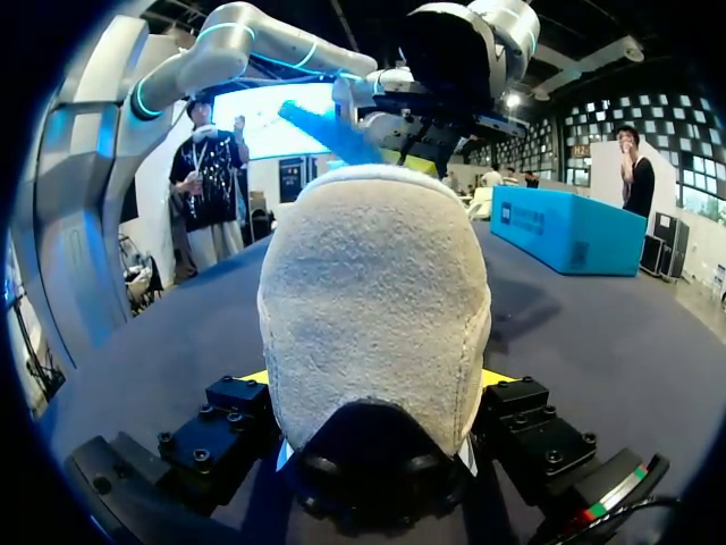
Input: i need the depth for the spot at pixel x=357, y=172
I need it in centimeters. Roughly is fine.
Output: 7
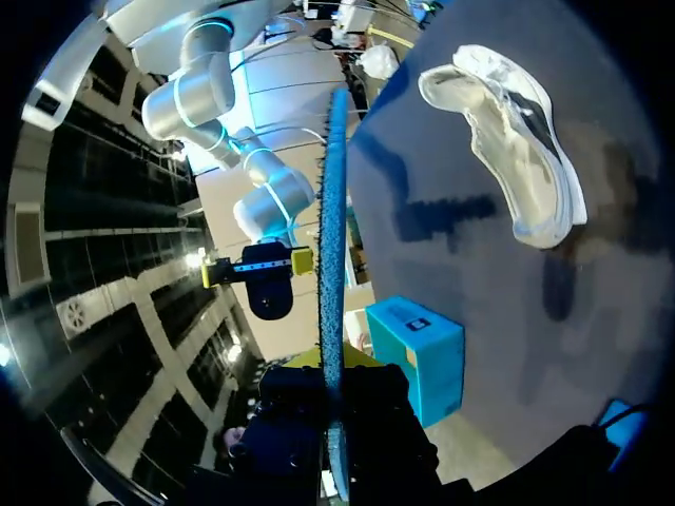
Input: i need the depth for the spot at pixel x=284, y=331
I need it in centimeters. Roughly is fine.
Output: 260
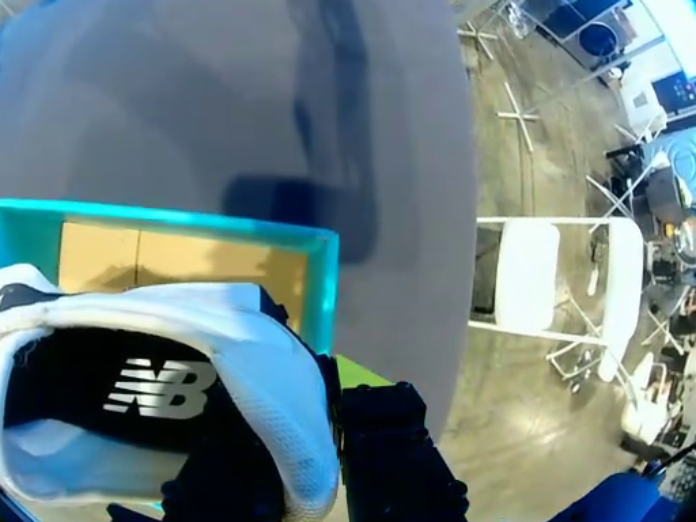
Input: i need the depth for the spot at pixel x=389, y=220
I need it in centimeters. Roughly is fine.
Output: 36
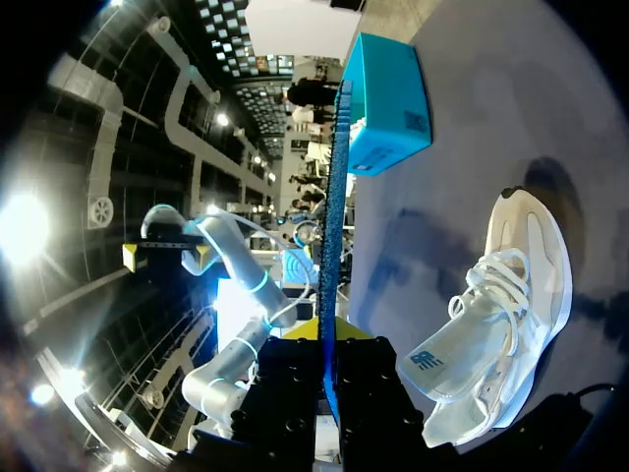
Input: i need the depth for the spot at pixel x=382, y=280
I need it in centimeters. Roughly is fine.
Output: 60
